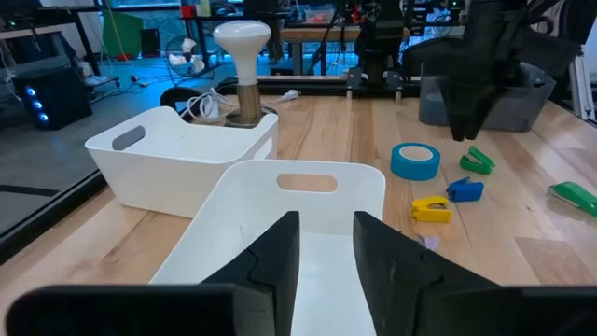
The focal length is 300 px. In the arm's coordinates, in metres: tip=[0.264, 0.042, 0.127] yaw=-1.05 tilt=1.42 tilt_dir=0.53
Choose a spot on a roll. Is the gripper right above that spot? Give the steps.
Roll: pixel (415, 157)
Going straight down, the gripper lands: below the picture
Gap right in the picture ≈ 0.133 m
Gap up in the picture ≈ 0.268 m
Picture right, in the arm's axes = (cos(yaw), sin(yaw)) = (cos(-1.05), sin(-1.05)) = (0.498, -0.867)
Picture up, in the arm's axes = (-sin(yaw), cos(yaw)) = (0.867, 0.498)
Move = gap right × picture right + gap up × picture up = 0.133 × (0.498, -0.867) + 0.268 × (0.867, 0.498) = (0.299, 0.018) m
New position = tip + move = (0.264, 0.042) + (0.299, 0.018) = (0.563, 0.060) m
Length of the move = √(0.299² + 0.018²) = 0.300 m
Lined up (within 0.02 m)? 0.300 ≥ 0.02, so no
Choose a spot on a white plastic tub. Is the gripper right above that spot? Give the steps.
White plastic tub: pixel (162, 157)
Going straight down, the gripper lands: below the picture
Gap right in the picture ≈ -0.148 m
Gap up in the picture ≈ 0.176 m
Picture right, in the arm's axes = (cos(yaw), sin(yaw)) = (cos(-1.05), sin(-1.05)) = (0.498, -0.867)
Picture up, in the arm's axes = (-sin(yaw), cos(yaw)) = (0.867, 0.498)
Move = gap right × picture right + gap up × picture up = -0.148 × (0.498, -0.867) + 0.176 × (0.867, 0.498) = (0.079, 0.216) m
New position = tip + move = (0.264, 0.042) + (0.079, 0.216) = (0.343, 0.258) m
Length of the move = √(0.079² + 0.216²) = 0.230 m
Lined up (within 0.02 m)? 0.230 ≥ 0.02, so no
